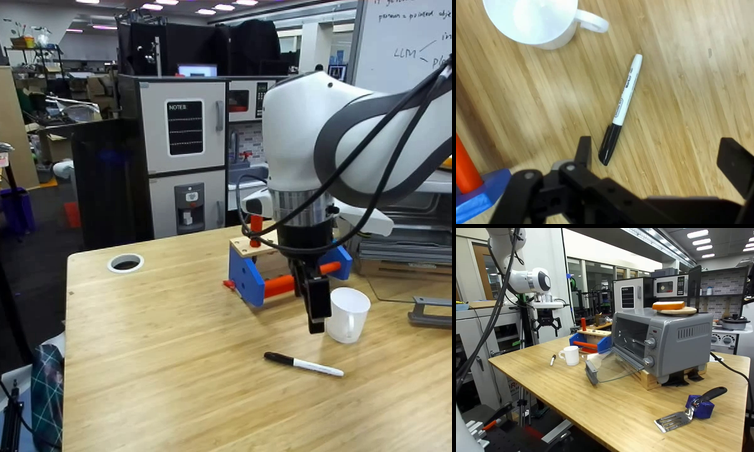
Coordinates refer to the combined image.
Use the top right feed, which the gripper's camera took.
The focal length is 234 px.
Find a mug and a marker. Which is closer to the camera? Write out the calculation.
Mug: pixel (536, 20), depth ≈ 18.6 cm
Marker: pixel (621, 109), depth ≈ 27.7 cm
Compare the depths: 18.6 < 27.7
Answer: mug
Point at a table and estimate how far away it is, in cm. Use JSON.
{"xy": [696, 96], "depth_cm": 29.5}
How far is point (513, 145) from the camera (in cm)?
28.0
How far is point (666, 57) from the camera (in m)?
0.283
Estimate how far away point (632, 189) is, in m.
0.308
